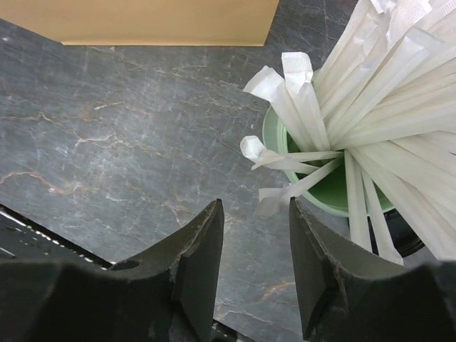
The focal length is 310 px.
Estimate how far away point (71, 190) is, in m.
0.344
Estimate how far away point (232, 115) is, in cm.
34.5
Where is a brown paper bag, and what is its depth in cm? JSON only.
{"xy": [75, 21], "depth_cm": 24.3}
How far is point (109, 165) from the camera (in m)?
0.343
